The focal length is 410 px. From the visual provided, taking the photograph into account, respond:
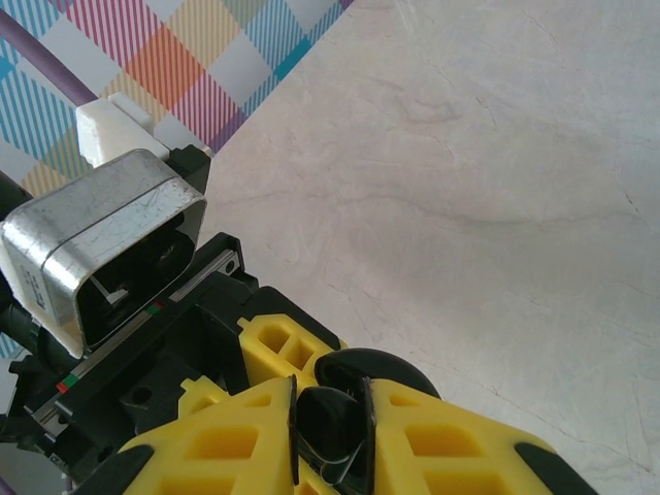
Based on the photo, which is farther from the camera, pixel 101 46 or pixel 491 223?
pixel 101 46

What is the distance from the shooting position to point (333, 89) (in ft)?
1.911

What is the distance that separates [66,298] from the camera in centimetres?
8.9

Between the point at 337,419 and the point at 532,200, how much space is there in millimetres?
349

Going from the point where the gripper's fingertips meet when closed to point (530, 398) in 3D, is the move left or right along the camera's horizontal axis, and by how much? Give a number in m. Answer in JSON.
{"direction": "right", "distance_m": 0.153}

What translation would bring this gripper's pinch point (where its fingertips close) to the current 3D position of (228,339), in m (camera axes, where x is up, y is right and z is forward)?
(0.001, -0.038, 0.058)

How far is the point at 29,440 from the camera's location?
5.20 inches

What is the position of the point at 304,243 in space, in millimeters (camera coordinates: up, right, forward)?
(6, -24, 478)

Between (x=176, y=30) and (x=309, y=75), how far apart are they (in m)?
0.203

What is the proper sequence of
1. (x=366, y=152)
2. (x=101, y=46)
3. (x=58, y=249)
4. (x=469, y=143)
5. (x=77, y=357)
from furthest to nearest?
1. (x=101, y=46)
2. (x=366, y=152)
3. (x=469, y=143)
4. (x=77, y=357)
5. (x=58, y=249)

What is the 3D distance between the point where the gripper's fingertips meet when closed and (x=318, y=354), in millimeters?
56

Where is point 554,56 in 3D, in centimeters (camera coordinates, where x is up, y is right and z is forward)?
(20.6, 24.5, 42.8)

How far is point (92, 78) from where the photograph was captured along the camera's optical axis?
554 millimetres

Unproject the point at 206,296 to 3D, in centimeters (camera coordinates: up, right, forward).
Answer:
(-1.8, -4.5, 15.4)

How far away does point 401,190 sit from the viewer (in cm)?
44.5

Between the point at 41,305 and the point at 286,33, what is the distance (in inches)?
27.76

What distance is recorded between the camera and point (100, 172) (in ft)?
0.322

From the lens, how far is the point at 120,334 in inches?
5.52

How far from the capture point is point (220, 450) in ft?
0.231

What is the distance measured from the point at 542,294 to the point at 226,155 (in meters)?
0.490

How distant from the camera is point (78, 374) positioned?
12.8 centimetres

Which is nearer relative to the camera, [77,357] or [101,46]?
[77,357]

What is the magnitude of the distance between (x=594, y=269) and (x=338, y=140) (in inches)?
12.90

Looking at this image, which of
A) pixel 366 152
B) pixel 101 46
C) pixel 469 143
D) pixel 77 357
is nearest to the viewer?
pixel 77 357

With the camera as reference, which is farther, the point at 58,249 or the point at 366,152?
the point at 366,152

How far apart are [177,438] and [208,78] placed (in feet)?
2.230

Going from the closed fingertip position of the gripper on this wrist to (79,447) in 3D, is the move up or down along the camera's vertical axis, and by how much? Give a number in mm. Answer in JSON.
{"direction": "down", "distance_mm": 33}
